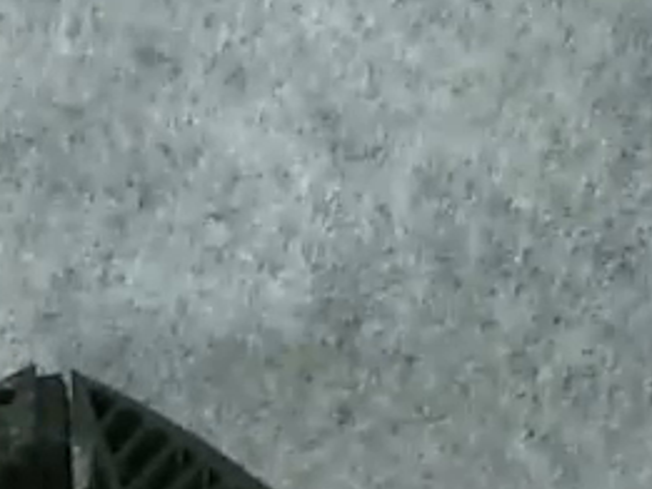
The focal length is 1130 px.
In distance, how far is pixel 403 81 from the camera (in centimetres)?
14.1

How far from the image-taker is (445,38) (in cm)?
14.2

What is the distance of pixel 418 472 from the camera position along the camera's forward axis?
5.44 inches

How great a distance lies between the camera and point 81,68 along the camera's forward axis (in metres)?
0.131

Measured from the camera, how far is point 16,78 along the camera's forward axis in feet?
0.423

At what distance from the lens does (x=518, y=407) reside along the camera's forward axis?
14.2cm

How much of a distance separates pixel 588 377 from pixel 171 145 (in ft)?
0.190

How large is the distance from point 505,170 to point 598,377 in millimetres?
27

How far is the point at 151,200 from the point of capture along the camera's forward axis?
132 mm

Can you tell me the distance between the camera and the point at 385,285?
5.46 inches

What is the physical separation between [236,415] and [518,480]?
1.38 inches

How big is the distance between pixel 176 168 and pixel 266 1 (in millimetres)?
23

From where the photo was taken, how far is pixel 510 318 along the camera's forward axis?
0.142 meters

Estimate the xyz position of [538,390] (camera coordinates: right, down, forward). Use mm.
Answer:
(25, 18, 143)

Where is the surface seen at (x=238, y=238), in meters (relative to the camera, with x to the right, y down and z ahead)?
(-0.010, -0.001, 0.134)

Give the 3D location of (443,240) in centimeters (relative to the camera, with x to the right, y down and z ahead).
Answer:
(1.4, 0.0, 14.1)
